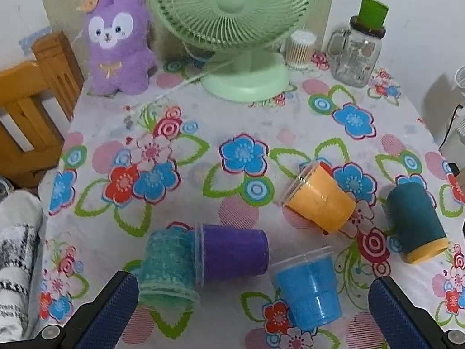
**Question:** Which way would you flick the purple plush rabbit, right or left from the camera's view, to shrink its gap to the purple cup near (232, 250)?
a: right b: left
**Answer:** a: right

**Question:** If a scanner swept across the photo starting from its left edge, which would it reach first, the blue cup near (307, 290) or the purple cup near (232, 250)?
a: the purple cup b: the blue cup
**Answer:** a: the purple cup

**Question:** From the camera's view, would pushing the purple plush rabbit on its right side make it slide toward the blue cup near (307, 290)?
a: yes b: no
**Answer:** b: no

**Question:** If a loop walks image rows from top to bottom, which of the purple plush rabbit or the orange cup near (319, 198) does it hit last?
a: the purple plush rabbit b: the orange cup
**Answer:** b: the orange cup

**Question:** If the items were listed from top to bottom as they appear in the image, would the blue cup near (307, 290) come after the orange cup near (319, 198)?
a: no b: yes
**Answer:** b: yes

